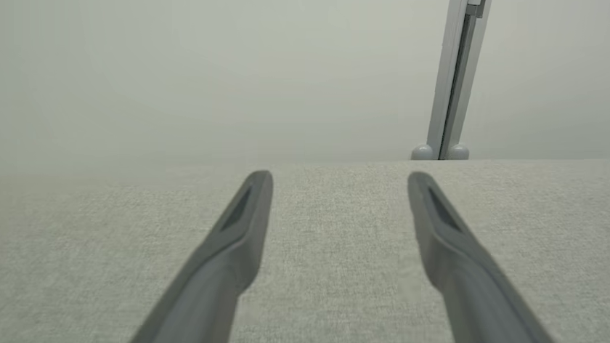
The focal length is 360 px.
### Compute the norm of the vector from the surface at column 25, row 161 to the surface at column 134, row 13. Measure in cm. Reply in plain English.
The 3D distance between the surface at column 25, row 161 and the surface at column 134, row 13 comes to 35.3 cm.

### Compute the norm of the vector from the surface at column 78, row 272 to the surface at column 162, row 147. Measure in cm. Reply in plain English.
The 3D distance between the surface at column 78, row 272 and the surface at column 162, row 147 comes to 44.9 cm.

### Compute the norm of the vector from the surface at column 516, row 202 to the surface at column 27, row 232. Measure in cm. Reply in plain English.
The 3D distance between the surface at column 516, row 202 and the surface at column 27, row 232 comes to 37.6 cm.

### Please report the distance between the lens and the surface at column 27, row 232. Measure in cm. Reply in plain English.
From the viewpoint of this photo, the surface at column 27, row 232 is 28.1 cm away.

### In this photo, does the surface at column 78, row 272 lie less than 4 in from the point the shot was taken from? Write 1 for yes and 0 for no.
0

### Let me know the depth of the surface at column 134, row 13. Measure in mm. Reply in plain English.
Relative to the camera, the surface at column 134, row 13 sits at a depth of 547 mm.

